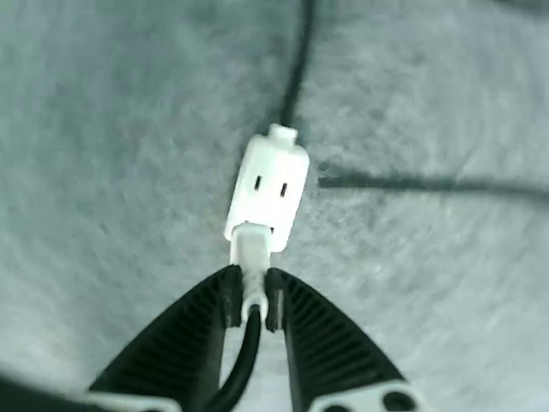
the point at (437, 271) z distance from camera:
20.8 centimeters.
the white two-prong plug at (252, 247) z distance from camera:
14.5 centimeters.
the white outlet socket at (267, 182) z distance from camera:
17.1 centimeters.
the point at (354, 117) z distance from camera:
17.9 centimeters.
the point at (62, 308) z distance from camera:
20.4 centimeters.
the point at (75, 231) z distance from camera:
19.1 centimeters.
